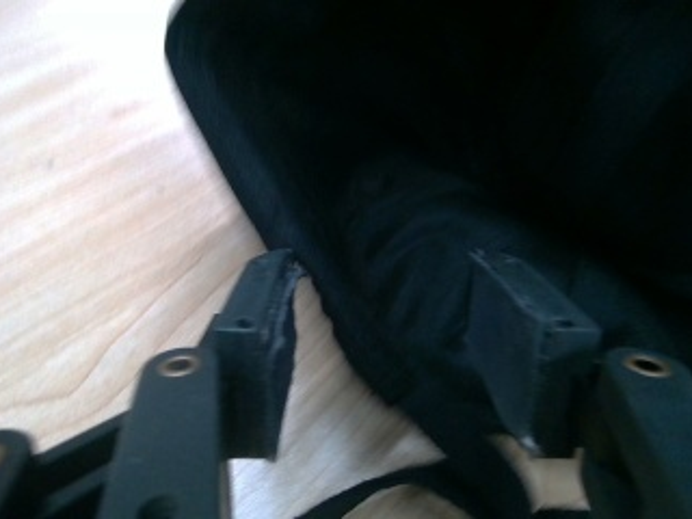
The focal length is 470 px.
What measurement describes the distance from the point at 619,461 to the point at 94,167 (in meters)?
0.200

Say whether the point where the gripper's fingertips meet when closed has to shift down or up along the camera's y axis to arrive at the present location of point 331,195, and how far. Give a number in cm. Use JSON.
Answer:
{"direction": "up", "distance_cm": 3.1}

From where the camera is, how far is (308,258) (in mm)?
139

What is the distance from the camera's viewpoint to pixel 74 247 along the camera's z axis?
0.168 m

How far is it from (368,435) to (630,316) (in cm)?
9.0

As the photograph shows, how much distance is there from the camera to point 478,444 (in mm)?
111

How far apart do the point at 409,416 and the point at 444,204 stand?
0.079 m

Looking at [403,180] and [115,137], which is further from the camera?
[115,137]

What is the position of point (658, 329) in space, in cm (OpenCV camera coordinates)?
(9.6, 2.2, 14.5)

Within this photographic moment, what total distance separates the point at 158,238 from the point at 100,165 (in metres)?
0.049

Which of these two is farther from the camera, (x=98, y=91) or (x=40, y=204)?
(x=98, y=91)

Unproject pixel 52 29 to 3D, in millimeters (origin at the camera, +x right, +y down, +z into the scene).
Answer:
(-156, -123, 244)

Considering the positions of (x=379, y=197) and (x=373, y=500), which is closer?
(x=373, y=500)

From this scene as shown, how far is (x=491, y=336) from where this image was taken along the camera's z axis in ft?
0.297

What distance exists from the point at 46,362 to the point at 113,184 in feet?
0.245

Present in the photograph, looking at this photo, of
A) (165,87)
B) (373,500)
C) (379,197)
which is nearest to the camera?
(373,500)

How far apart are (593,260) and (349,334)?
9.2 cm

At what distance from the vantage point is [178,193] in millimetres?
184

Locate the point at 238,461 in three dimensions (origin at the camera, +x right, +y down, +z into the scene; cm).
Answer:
(-3.0, 5.7, 13.0)

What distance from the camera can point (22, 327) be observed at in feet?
0.492

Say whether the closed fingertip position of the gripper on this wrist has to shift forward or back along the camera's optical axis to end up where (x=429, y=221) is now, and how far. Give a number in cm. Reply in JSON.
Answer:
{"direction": "forward", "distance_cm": 5.6}

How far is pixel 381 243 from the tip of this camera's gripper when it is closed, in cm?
5.6

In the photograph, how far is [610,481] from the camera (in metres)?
0.063

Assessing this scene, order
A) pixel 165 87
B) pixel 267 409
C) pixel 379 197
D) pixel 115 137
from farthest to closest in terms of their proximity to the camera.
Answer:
1. pixel 165 87
2. pixel 115 137
3. pixel 379 197
4. pixel 267 409

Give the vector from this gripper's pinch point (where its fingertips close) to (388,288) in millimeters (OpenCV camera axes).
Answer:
(7, 2, 43)

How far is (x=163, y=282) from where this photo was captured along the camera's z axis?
0.530 feet

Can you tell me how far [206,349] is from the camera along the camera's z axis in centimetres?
7.0
